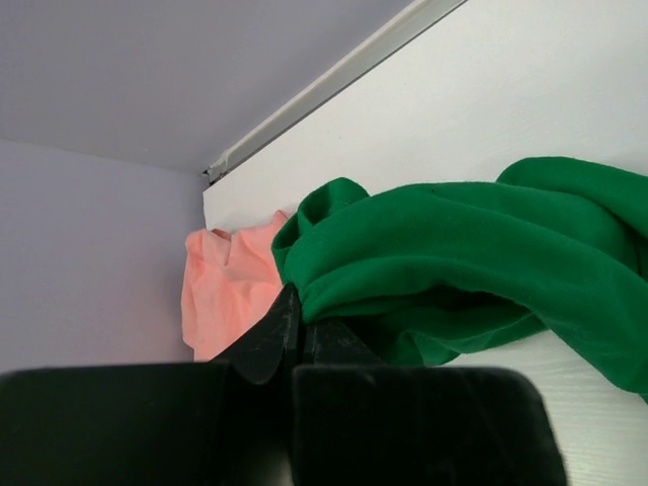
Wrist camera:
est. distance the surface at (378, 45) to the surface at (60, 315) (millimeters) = 490
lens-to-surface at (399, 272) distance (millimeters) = 121
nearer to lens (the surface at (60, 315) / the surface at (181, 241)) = surface at (60, 315)
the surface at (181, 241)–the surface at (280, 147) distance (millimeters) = 239
